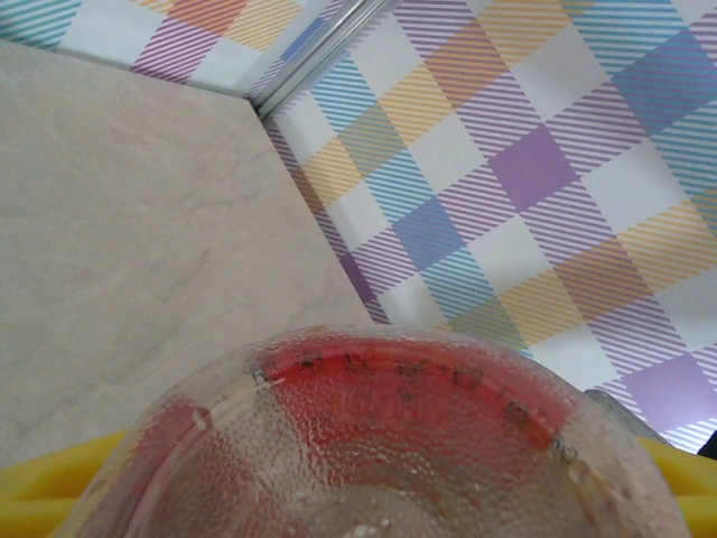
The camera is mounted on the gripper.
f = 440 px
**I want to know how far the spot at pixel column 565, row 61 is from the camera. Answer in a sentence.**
The camera sees the spot at pixel column 565, row 61 at a depth of 0.563 metres.

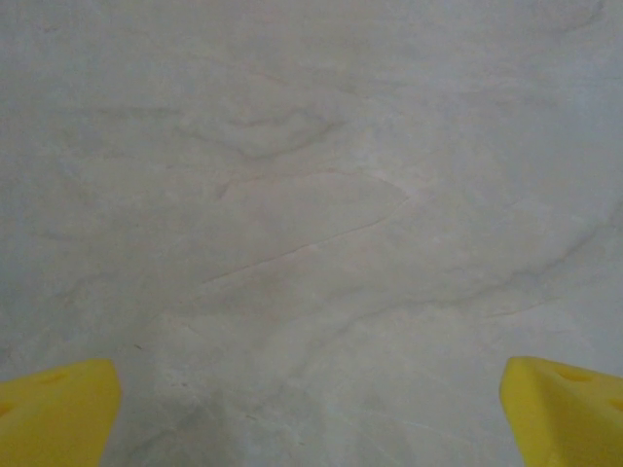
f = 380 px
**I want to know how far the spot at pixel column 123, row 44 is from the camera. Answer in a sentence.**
The camera sees the spot at pixel column 123, row 44 at a depth of 0.255 metres.

